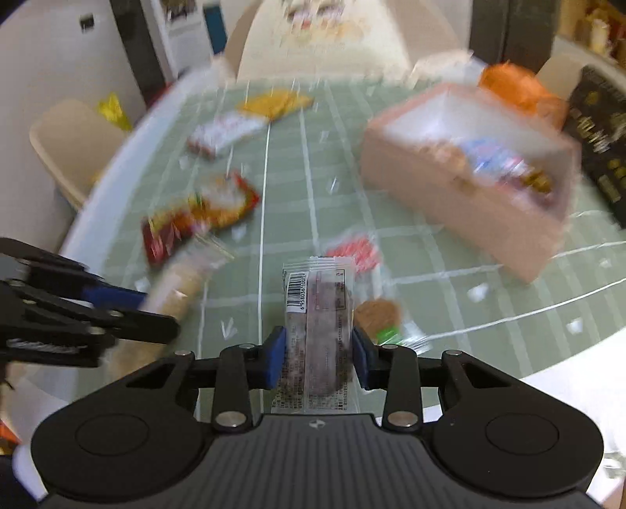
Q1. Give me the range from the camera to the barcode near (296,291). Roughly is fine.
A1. 0.13 metres

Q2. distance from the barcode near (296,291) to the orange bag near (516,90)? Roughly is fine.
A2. 0.48 metres

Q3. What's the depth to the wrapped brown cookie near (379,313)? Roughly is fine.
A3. 0.20 metres

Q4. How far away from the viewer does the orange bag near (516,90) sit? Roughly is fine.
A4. 0.32 metres

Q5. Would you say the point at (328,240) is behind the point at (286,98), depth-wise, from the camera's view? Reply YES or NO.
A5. NO

